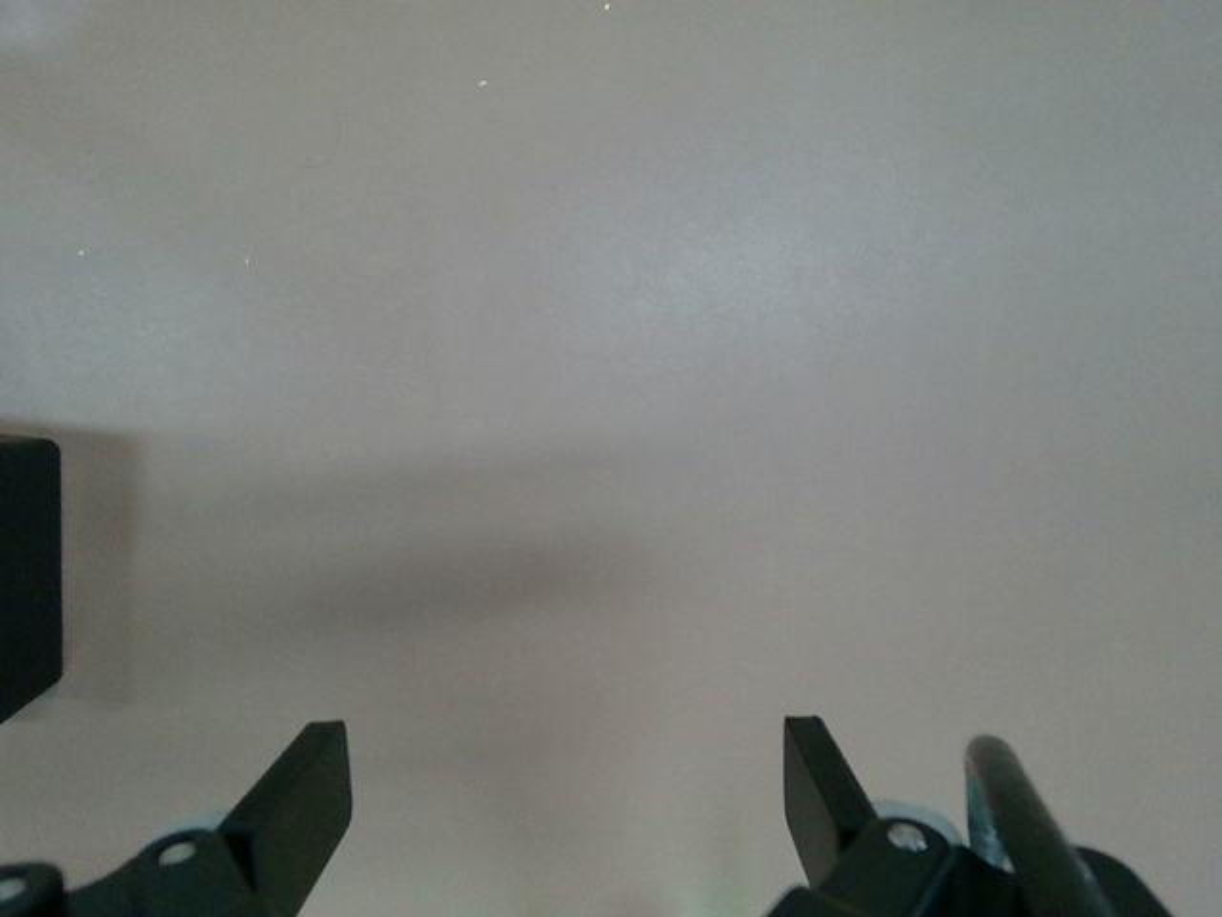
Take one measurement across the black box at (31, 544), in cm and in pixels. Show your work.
True size ≈ 22.0 cm
Edge pixels: (31, 440), (31, 700)
Apparent size = 700 - 440 = 260 px
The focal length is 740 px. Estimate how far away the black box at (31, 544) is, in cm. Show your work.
Distance from the camera = focal length × true size / apparent size = 740 × 22.0 / 260 = 62.6 cm
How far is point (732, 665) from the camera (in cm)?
65.0
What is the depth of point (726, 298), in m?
0.603
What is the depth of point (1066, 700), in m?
0.647
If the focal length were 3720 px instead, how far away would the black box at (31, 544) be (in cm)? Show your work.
Distance from the camera = focal length × true size / apparent size = 3720 × 22.0 / 260 = 314.8 cm
